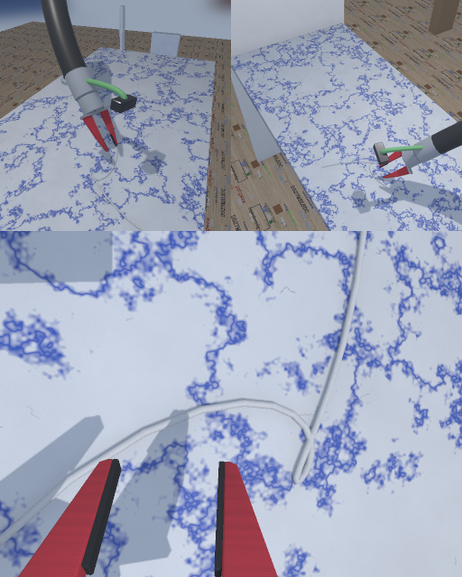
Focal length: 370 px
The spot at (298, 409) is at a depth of 185 millimeters.
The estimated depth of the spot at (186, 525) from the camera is 170 millimeters.
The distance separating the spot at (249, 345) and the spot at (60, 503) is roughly 108 millimeters.
